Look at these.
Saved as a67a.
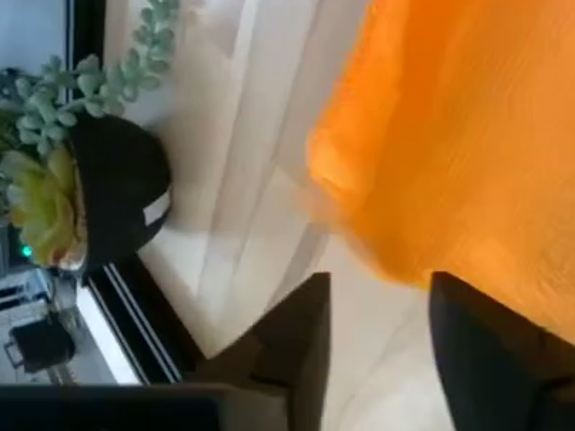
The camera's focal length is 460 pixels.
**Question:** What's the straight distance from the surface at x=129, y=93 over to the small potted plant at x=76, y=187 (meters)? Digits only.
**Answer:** 0.064

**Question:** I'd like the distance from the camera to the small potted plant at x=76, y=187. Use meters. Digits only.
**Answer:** 0.252

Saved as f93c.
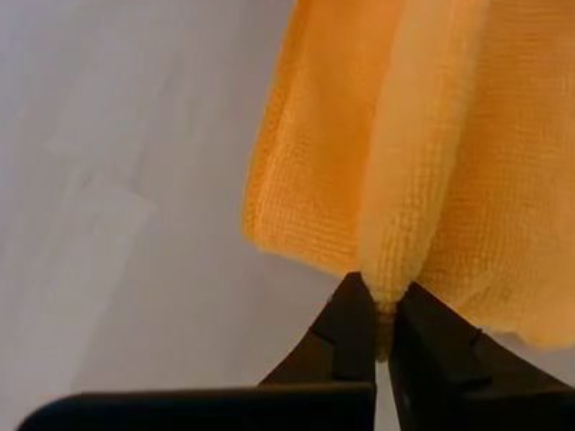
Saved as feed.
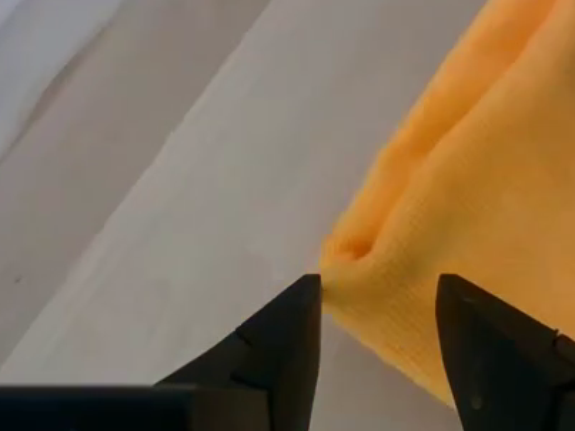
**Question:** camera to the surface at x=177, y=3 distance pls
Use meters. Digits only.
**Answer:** 0.184

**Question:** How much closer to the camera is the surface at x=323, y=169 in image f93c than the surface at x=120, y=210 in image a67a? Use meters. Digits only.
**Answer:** 0.134

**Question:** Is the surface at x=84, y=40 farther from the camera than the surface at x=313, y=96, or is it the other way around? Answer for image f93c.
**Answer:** surface at x=84, y=40

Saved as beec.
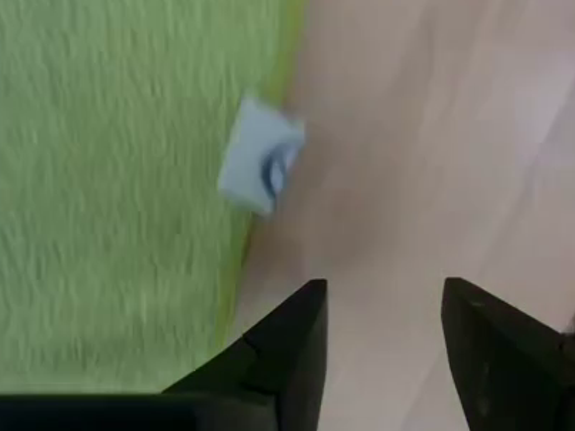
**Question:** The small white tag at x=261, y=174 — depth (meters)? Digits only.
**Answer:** 0.107

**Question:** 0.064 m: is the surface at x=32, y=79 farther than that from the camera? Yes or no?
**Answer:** yes

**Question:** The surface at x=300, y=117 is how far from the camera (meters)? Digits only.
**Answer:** 0.106

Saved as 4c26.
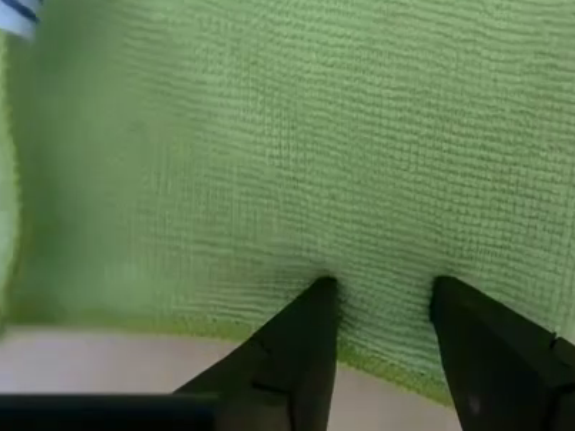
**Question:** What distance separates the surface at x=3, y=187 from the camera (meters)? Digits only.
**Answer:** 0.109

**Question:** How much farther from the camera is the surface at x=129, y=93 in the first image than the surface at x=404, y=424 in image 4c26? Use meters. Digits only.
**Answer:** 0.173

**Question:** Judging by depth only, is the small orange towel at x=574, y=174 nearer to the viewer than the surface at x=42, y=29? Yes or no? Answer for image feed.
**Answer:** yes

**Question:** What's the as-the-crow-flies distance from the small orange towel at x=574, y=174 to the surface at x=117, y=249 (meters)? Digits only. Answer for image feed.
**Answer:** 0.150

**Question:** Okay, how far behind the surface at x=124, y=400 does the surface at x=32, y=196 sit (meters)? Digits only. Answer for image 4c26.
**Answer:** 0.075

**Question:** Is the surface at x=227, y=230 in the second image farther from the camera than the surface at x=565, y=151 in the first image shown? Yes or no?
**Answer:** yes

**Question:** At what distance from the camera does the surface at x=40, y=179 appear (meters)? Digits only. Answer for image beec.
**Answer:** 0.099

